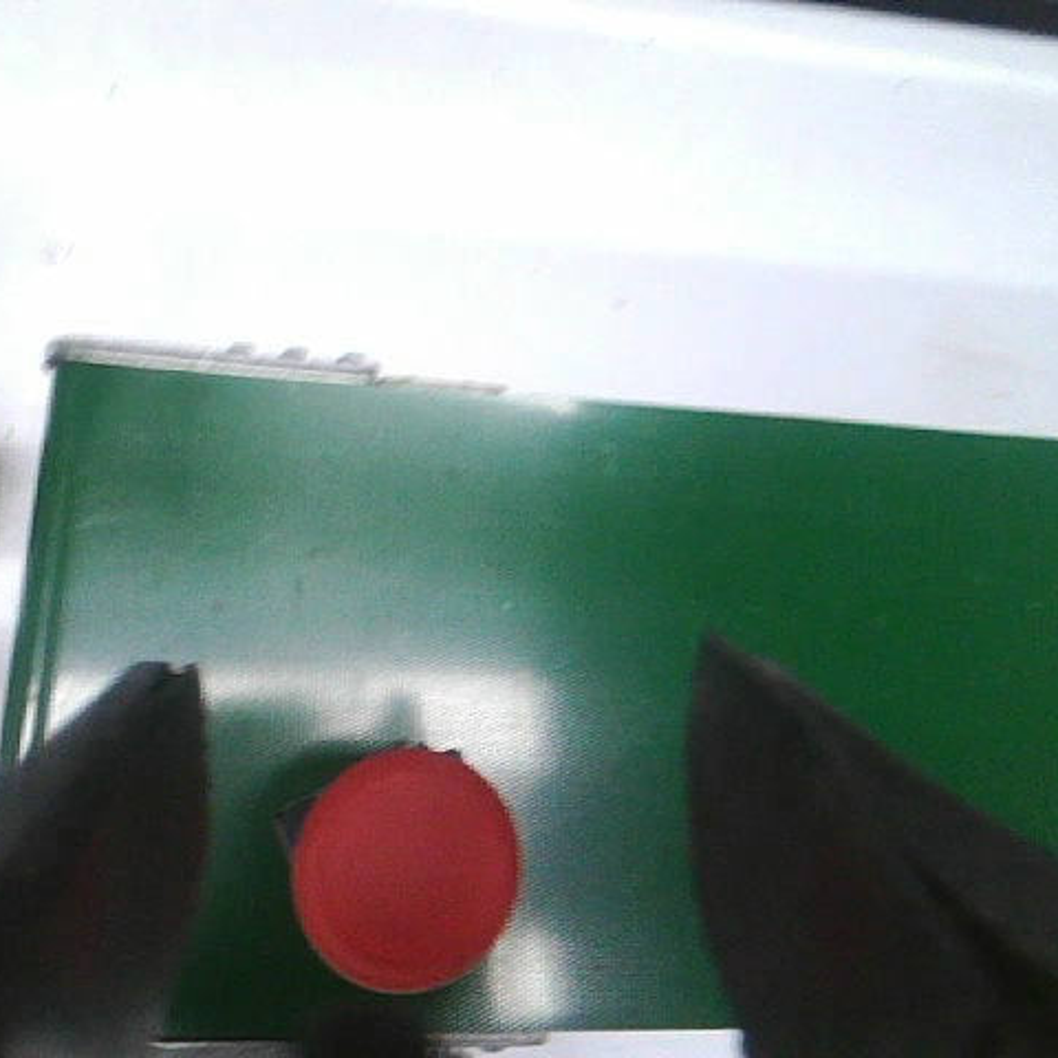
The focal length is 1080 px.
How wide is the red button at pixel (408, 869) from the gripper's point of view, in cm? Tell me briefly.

The true width of the red button at pixel (408, 869) is 3.7 centimeters.

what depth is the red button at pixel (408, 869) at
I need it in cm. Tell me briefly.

The red button at pixel (408, 869) lies at roughly 17.3 centimeters from the camera.

